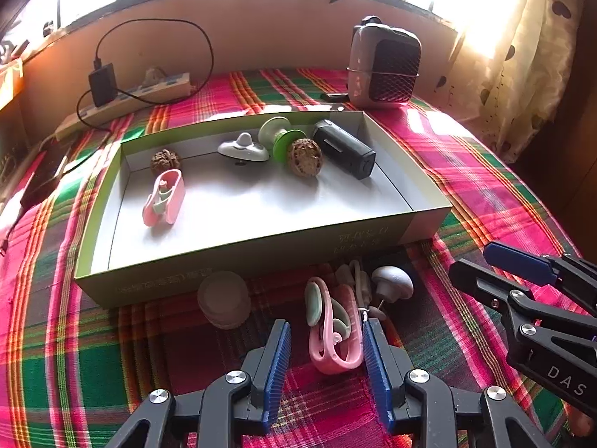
### Does the white mushroom-shaped knob measure more than 4.3 centimetres in width?
no

### Seen from the wrist camera, is moving the pink case @ (164,199) toward the shallow green-rimmed box @ (258,243) a move to the right or to the left?
right

### To put the pink case @ (164,199) at the white mushroom-shaped knob, which way in the frame must it move? Answer with up or down.
down

### Compared to the white mushroom-shaped knob, is the shallow green-rimmed box @ (258,243) more to the left or to the right in this photo?
left

### State whether the pale round puck lies to the right or left of the white mushroom-shaped knob as seen in the image.
left

### Is the pale round puck down or up from the pink case @ (164,199), going by the image?
down

